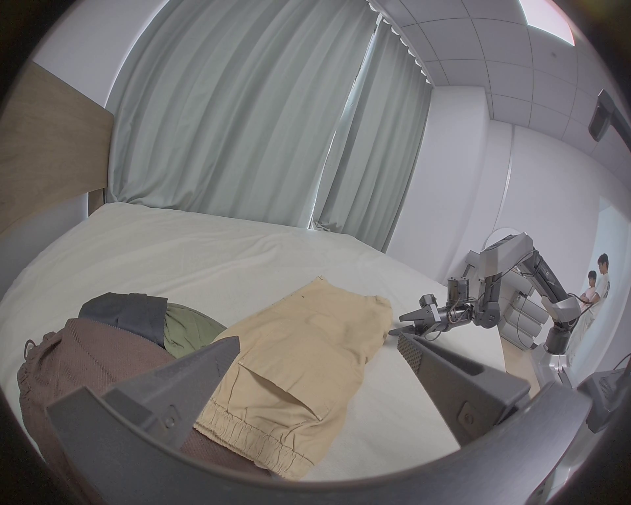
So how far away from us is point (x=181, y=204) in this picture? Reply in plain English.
Point (x=181, y=204) lies at roughly 81.6 cm from the camera.
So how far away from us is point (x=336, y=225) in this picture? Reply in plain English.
Point (x=336, y=225) lies at roughly 164.6 cm from the camera.
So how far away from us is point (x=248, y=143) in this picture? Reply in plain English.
Point (x=248, y=143) lies at roughly 91.1 cm from the camera.
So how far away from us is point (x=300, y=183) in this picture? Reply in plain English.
Point (x=300, y=183) lies at roughly 125.1 cm from the camera.
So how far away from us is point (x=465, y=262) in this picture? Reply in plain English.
Point (x=465, y=262) lies at roughly 183.7 cm from the camera.
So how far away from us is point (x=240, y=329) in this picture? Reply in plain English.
Point (x=240, y=329) lies at roughly 21.8 cm from the camera.
